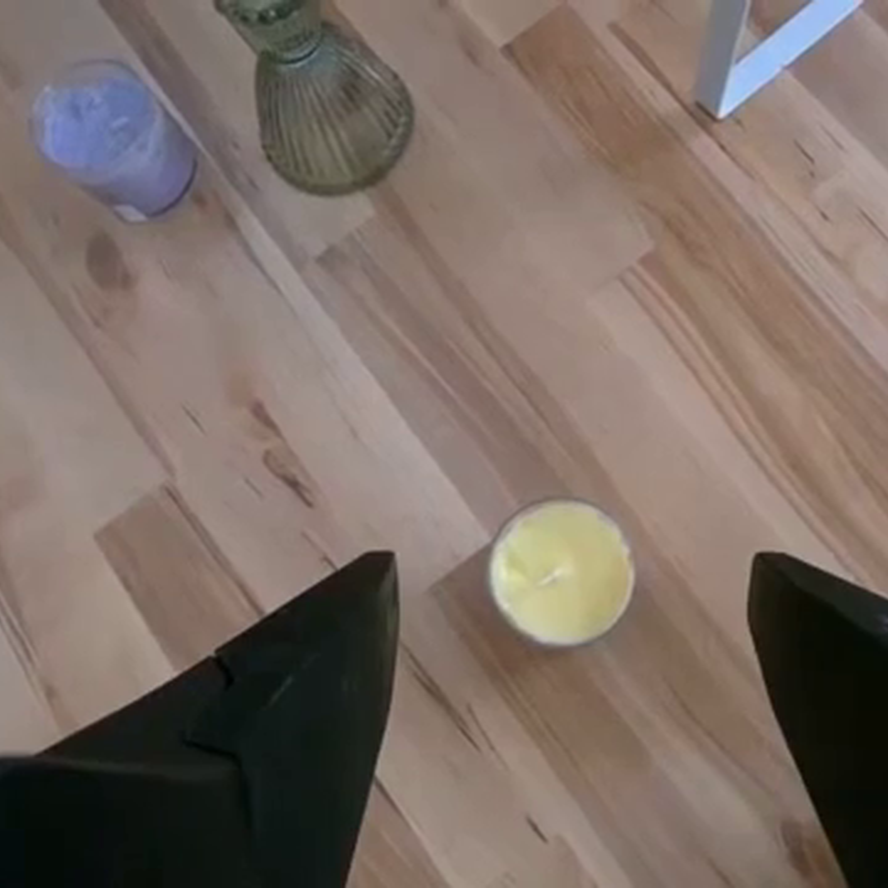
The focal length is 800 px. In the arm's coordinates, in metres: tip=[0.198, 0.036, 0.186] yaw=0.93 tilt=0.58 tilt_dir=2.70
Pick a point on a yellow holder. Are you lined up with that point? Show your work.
Yellow holder: pixel (563, 573)
Where the gripper would land: (610, 600)
Offset right in the image ≈ -0.016 m
Offset up in the image ≈ 0.009 m
Image right, in the arm's axes = (cos(yaw), sin(yaw)) = (cos(0.93), sin(0.93)) = (0.598, 0.802)
Image up, in the arm's axes = (-sin(yaw), cos(yaw)) = (-0.802, 0.598)
Move = offset right × image right + offset up × image up = -0.016 × (0.598, 0.802) + 0.009 × (-0.802, 0.598) = (-0.017, -0.007) m
New position = tip + move = (0.198, 0.036) + (-0.017, -0.007) = (0.181, 0.029) m
Distance to move = √((-0.017)² + (-0.007)²) = 0.018 m
Lined up (within 0.02 m)? 0.018 < 0.02, so yes
